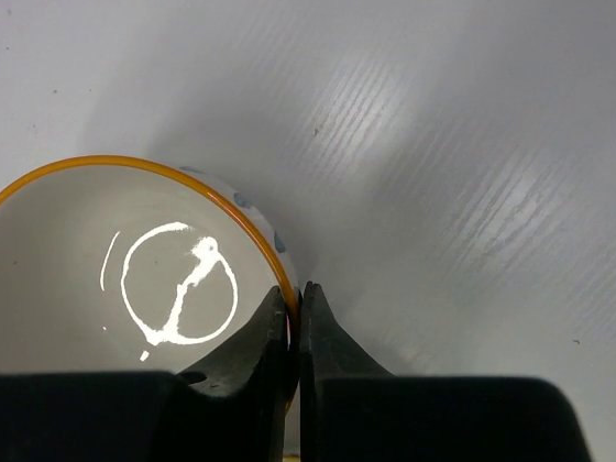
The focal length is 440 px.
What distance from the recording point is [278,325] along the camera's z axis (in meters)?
0.105

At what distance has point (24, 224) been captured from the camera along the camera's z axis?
0.139 metres

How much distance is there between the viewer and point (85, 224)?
0.505 feet

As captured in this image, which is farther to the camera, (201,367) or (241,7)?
(241,7)

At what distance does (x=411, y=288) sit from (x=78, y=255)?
0.423 ft

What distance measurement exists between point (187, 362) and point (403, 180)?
113 mm

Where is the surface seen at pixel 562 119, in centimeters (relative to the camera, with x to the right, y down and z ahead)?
(9.5, -4.2, 16.0)

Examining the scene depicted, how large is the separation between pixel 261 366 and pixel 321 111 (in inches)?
4.70

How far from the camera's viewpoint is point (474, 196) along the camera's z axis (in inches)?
6.65

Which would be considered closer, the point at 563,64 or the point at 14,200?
the point at 14,200

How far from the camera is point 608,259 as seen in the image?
164mm

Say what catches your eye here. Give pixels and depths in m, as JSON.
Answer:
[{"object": "white bowl", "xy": [91, 270], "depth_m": 0.165}]

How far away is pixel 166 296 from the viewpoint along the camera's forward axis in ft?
0.568

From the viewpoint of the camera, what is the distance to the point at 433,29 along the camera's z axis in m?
0.163

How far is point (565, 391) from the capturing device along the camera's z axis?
0.172m

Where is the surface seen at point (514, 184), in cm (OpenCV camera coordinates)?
(8.0, -1.8, 16.6)

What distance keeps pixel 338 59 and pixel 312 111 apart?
0.022m
